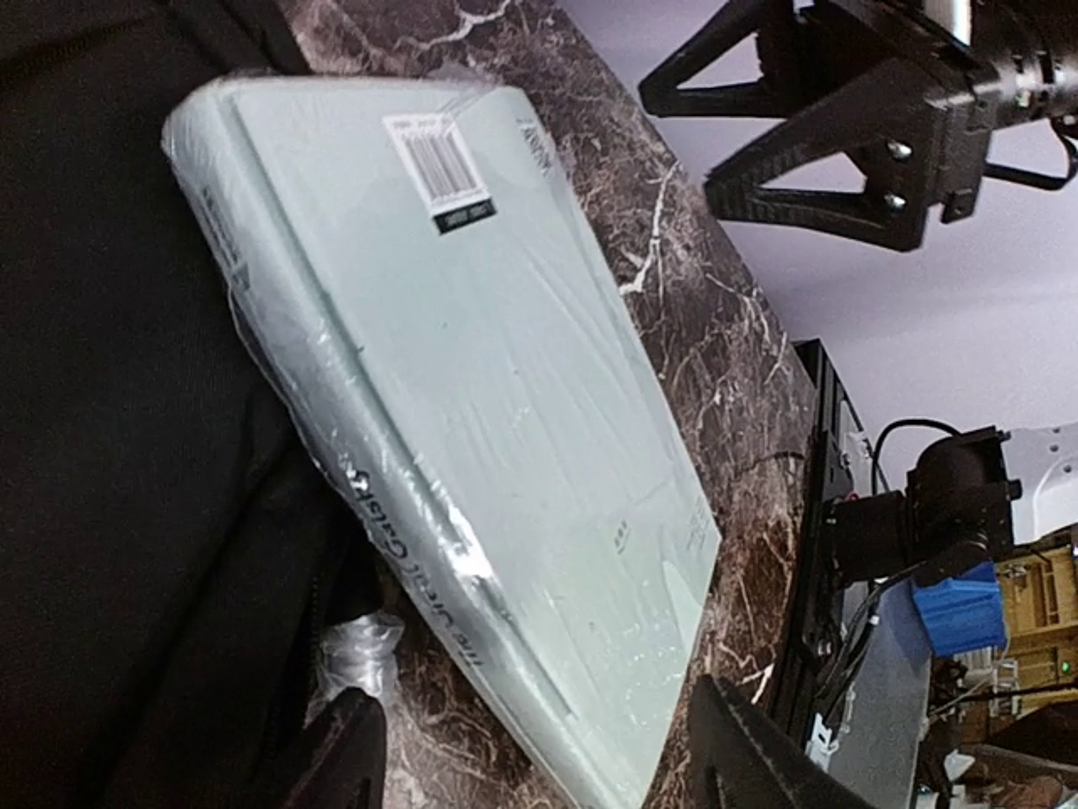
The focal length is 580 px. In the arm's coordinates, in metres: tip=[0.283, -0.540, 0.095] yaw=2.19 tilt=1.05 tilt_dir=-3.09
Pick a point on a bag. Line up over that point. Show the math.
Bag: at (181, 555)
Where the gripper would land: (444, 700)
Offset right in the picture: about -0.058 m
Offset up in the picture: about 0.024 m
Picture right, in the arm's axes = (cos(yaw), sin(yaw)) = (cos(2.19), sin(2.19)) = (-0.580, 0.814)
Picture up, in the arm's axes = (-sin(yaw), cos(yaw)) = (-0.814, -0.580)
Move = offset right * picture right + offset up * picture up = -0.058 * (-0.580, 0.814) + 0.024 * (-0.814, -0.580) = (0.014, -0.061) m
Goal = tip + move = (0.283, -0.540) + (0.014, -0.061) = (0.297, -0.601) m
Distance to move = sqrt(0.014^2 + (-0.061)^2) = 0.063 m
Lined up before the move (within 0.02 m)? 0.063 >= 0.02, so no
